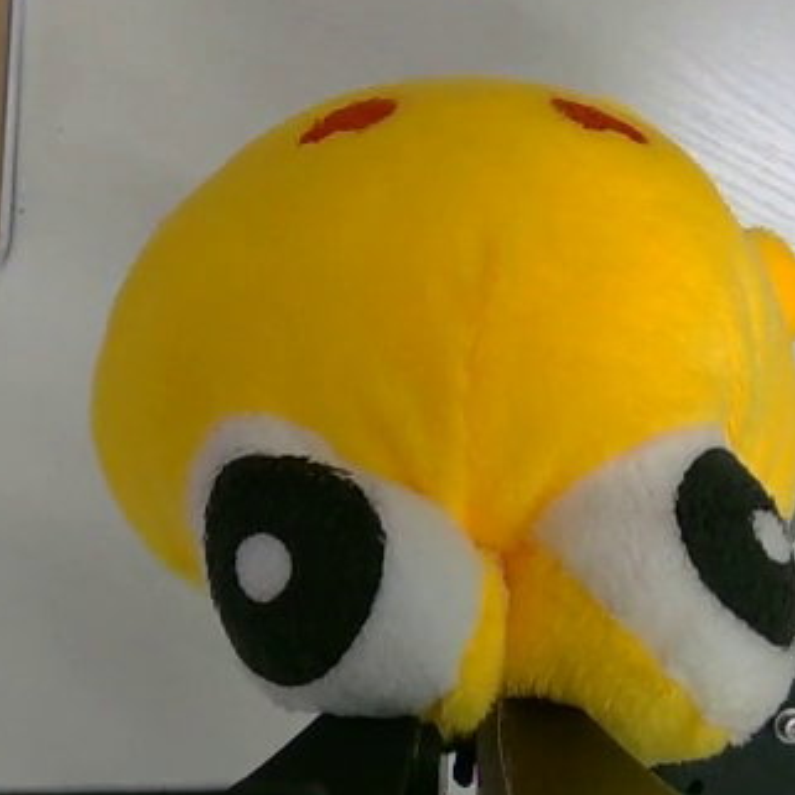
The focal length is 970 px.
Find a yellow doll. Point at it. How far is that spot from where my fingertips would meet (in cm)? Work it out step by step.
Where the fingertips would meet: at (462, 626), depth ≈ 14.9 cm
Yellow doll: at (447, 399), depth ≈ 9.5 cm
Forward = object depth - fingertip depth = 9.5 - 14.9 = -5.4 cm
Right of the fingertips ≈ -0.2 cm
Down from the fingertips ≈ -2.9 cm
Straight-line distance = √(forward² + right² + down²) = √((-5.4)² + (-0.2)² + (-2.9)²) = 6.1 cm
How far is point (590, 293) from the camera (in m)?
0.097
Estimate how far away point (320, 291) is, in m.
0.097
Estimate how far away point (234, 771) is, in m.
0.347
